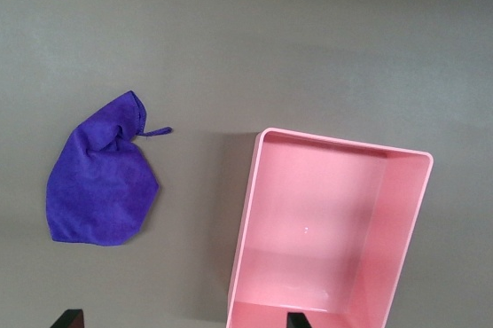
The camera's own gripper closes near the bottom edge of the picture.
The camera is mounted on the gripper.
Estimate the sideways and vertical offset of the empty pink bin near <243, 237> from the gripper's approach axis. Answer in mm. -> right by 59, down by 40
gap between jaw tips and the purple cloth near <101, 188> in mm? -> 428
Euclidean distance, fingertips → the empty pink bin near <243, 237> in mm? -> 331
